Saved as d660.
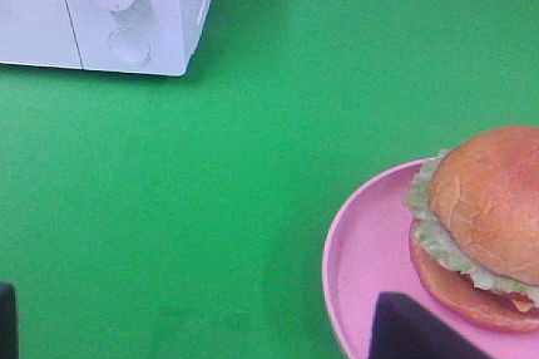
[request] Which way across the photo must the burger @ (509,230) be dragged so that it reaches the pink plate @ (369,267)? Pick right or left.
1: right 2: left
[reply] 2: left
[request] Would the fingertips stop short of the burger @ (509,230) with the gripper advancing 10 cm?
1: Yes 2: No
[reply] 1: Yes
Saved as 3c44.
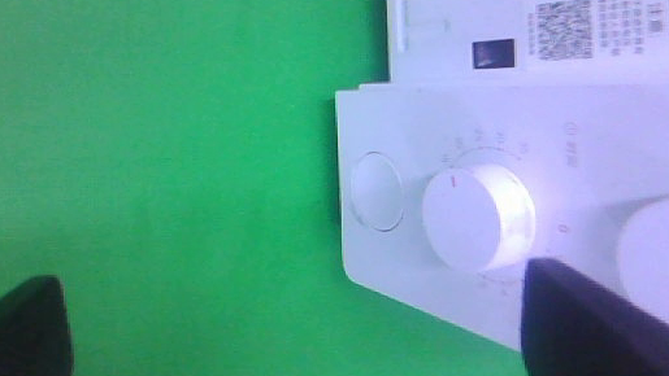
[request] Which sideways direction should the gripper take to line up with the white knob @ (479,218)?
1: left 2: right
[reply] 2: right
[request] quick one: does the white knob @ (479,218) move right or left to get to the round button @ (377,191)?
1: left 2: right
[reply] 1: left
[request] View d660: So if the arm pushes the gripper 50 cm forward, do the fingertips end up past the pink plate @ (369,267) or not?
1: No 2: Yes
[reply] 2: Yes
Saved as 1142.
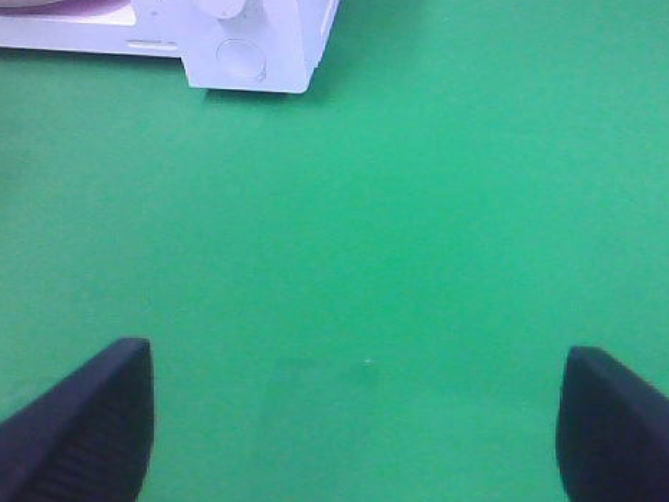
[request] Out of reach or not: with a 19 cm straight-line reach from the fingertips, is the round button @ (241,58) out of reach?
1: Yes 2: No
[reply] 1: Yes
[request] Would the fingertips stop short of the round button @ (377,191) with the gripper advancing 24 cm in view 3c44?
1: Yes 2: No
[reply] 2: No
